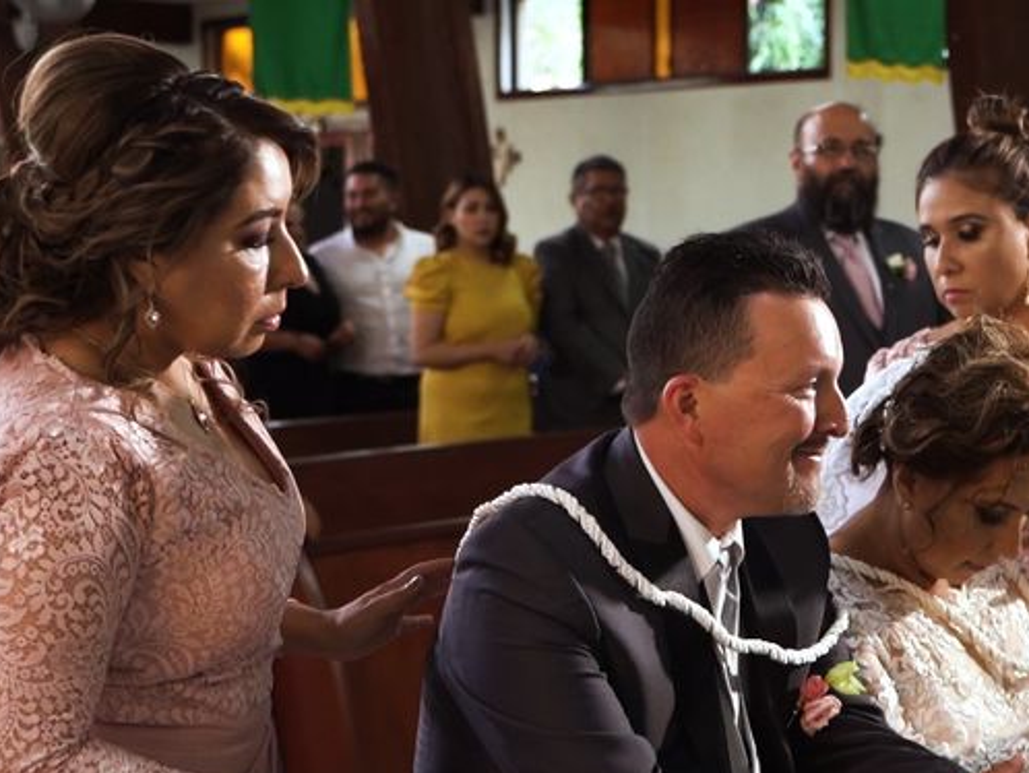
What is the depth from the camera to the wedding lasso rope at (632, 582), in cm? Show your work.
Edge pixels: (482, 503), (833, 648)
True size parallel to the image plane ≈ 37.1 cm
Apparent size = √((833 − 482)² + (648 − 503)²) = 380 px
Focal length ≈ 2000 px
Depth = focal length × true size / apparent size = 2000 × 37.1 / 380 = 195.3 cm
